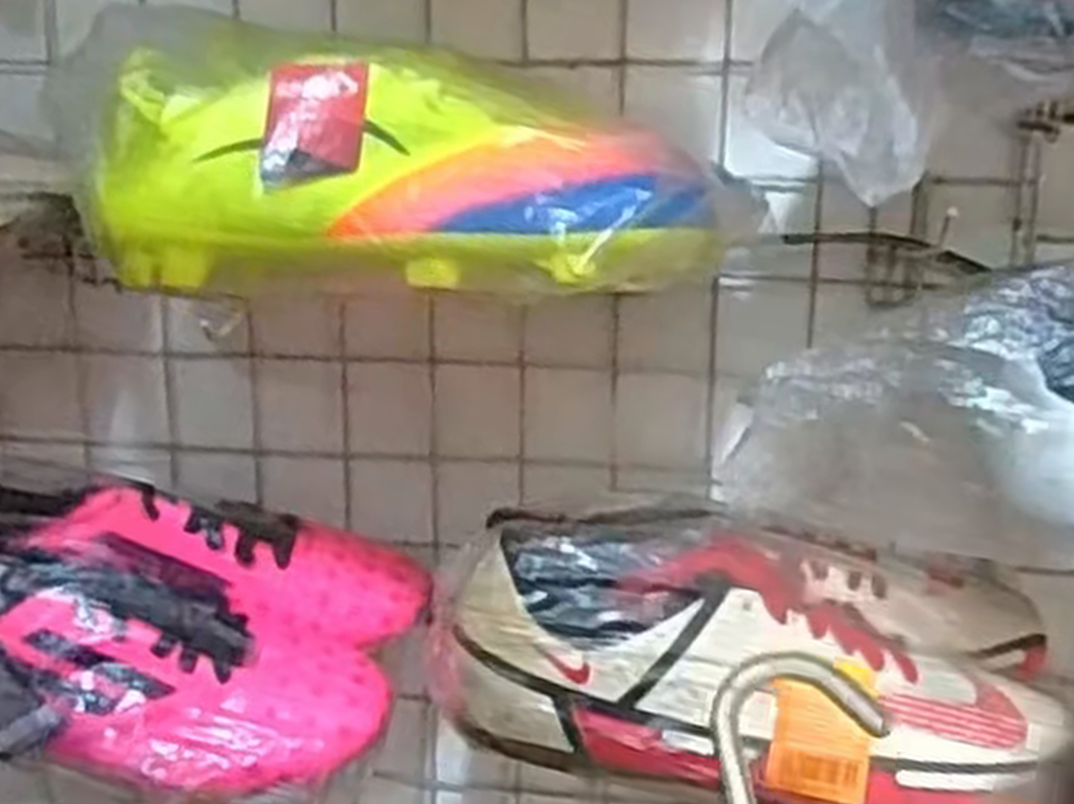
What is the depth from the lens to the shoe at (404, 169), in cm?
53.3
